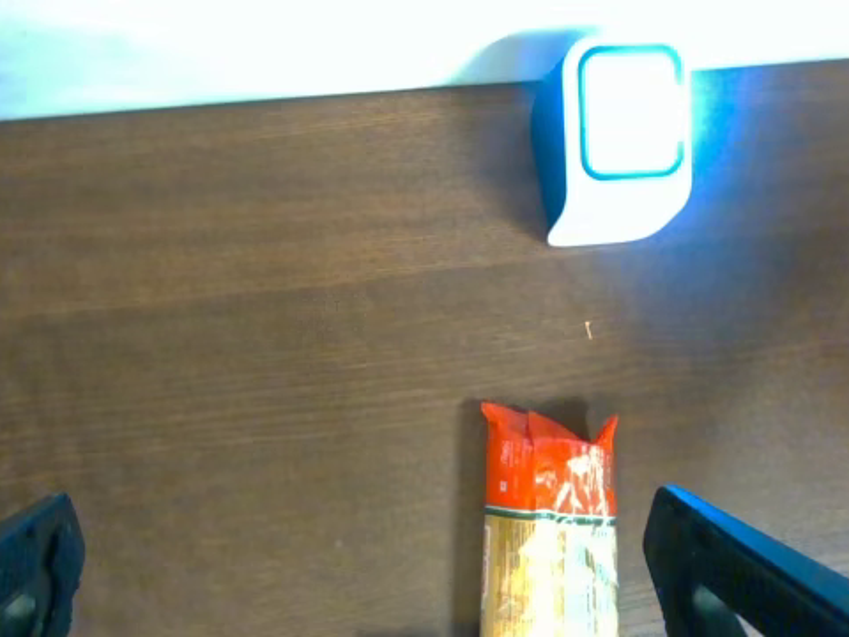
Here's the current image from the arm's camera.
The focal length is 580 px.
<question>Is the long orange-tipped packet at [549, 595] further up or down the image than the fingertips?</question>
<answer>Down.</answer>
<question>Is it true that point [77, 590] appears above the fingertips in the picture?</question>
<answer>No.</answer>
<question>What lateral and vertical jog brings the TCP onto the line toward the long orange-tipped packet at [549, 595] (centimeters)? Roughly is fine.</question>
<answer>Right 11 cm, down 23 cm.</answer>
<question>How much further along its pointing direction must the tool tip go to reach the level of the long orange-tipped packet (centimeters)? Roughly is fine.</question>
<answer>17 cm.</answer>
